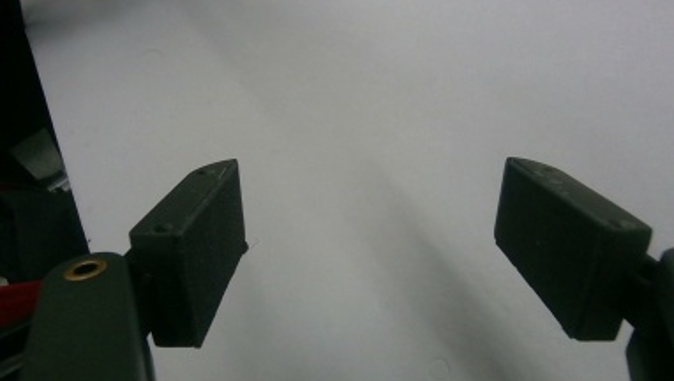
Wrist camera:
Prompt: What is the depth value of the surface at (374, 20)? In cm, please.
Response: 22.6

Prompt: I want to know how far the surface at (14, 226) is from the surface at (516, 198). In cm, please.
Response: 28.3

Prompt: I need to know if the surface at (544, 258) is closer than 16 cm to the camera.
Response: Yes

